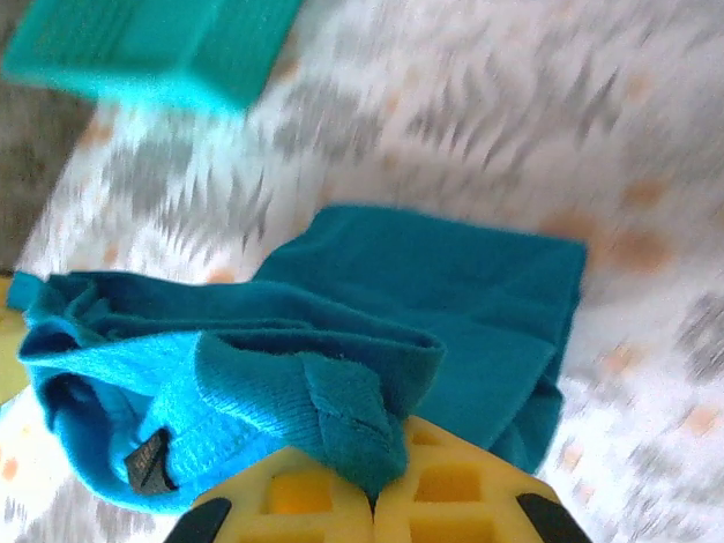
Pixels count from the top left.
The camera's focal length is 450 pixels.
Question: Point [544, 401] nearer to the lens than point [447, 221]? (Y/N)
Answer: Y

Question: Point [329, 344] nearer to the lens than point [92, 517]? (Y/N)
Answer: Y

Question: Point [417, 111] nearer to the lens than point [311, 47]? (Y/N)
Answer: Y

Question: what depth is point [374, 273] at
Round it.
Answer: Roughly 34 cm

